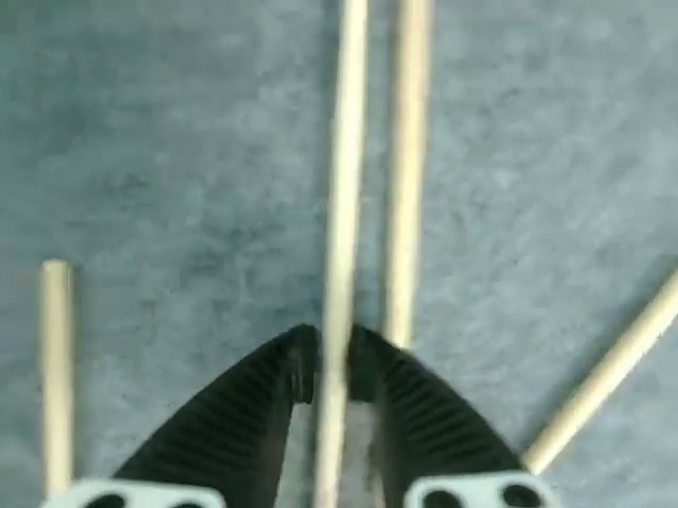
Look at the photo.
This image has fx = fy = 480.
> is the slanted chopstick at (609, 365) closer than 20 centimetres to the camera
yes
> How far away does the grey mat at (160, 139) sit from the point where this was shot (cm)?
13.5 centimetres
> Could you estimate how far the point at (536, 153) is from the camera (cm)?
13.0 centimetres
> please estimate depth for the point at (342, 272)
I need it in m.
0.139 metres
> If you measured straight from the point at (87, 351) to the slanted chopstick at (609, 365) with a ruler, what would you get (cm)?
15.8 centimetres
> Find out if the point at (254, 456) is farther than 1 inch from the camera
yes
